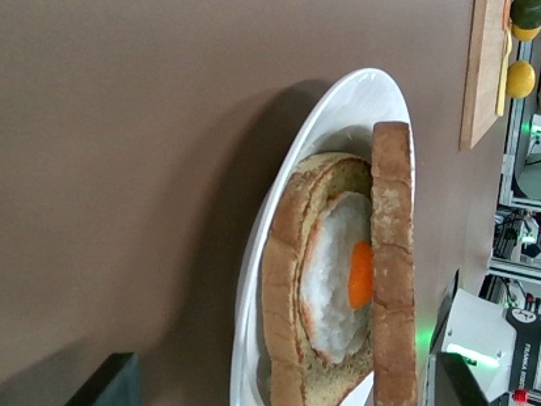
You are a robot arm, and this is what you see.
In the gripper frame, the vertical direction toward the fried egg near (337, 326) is down.
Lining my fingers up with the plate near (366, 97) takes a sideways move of 34 millimetres to the right.
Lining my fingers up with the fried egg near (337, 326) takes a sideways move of 19 millimetres to the right.
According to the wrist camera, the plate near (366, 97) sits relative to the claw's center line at 92 millimetres up.
